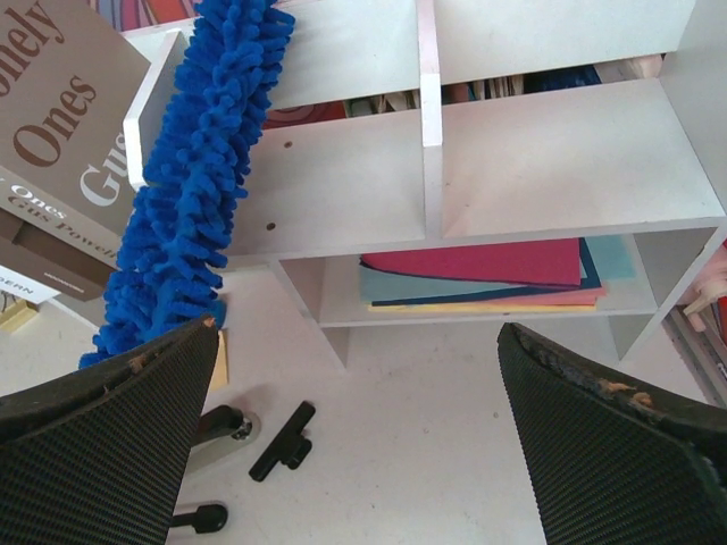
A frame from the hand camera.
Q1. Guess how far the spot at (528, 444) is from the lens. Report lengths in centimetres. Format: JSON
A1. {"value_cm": 12.4}

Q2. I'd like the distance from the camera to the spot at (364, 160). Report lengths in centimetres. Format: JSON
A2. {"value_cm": 38.3}

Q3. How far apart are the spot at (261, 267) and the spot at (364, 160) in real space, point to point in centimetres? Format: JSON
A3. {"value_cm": 33.0}

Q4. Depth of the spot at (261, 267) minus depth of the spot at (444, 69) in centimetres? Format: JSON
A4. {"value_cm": 30.8}

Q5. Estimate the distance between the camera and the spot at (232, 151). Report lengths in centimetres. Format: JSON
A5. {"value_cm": 27.6}

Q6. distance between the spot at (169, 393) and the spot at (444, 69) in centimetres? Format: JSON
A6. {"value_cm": 33.3}

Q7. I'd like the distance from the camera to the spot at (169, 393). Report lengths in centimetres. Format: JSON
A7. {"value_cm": 11.3}

